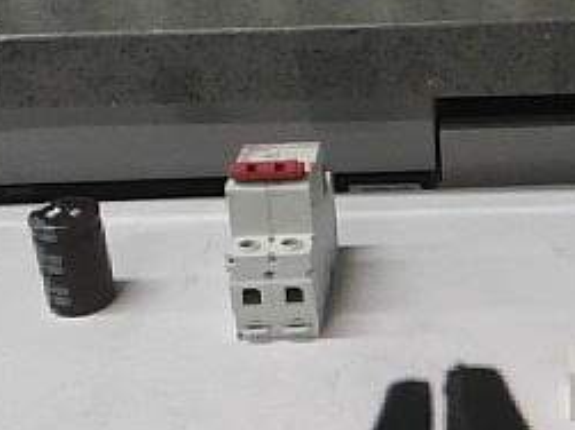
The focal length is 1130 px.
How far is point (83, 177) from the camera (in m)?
0.604
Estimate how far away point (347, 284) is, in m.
0.513
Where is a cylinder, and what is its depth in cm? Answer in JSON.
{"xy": [67, 232], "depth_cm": 48.5}
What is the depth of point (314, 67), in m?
0.553
